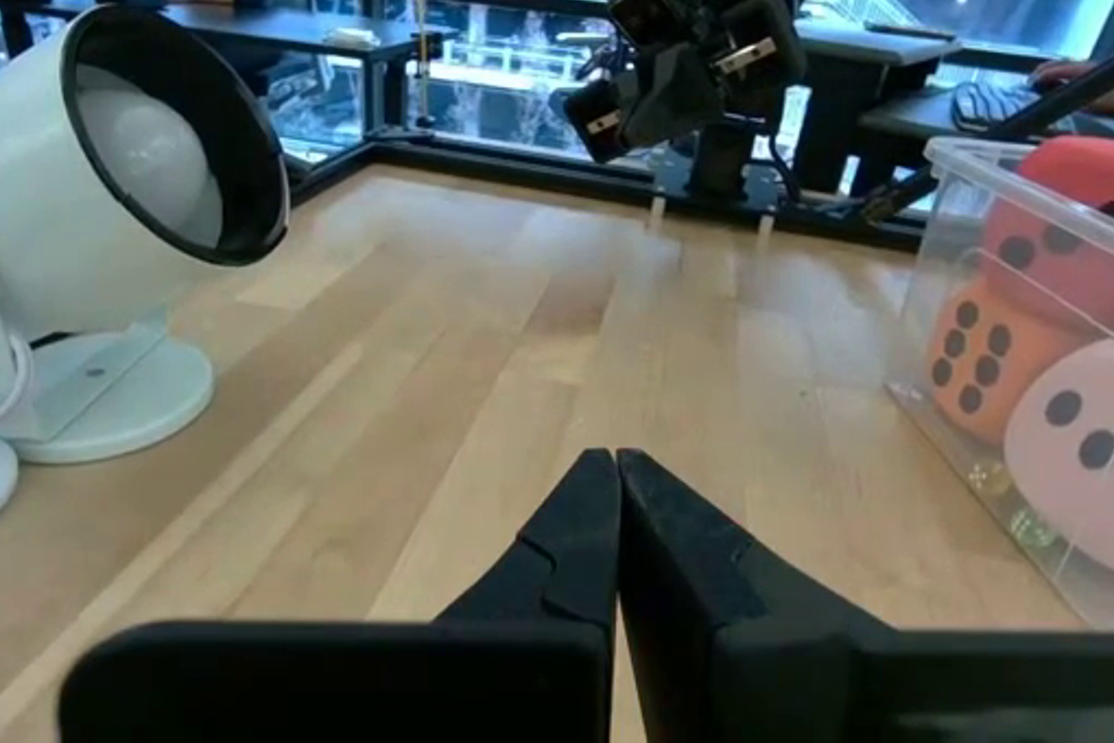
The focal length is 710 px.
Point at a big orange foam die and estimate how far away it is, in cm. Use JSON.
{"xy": [997, 346], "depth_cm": 40.7}
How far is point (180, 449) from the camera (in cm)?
36.6
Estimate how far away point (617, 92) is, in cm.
57.6
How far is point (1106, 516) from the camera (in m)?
0.328
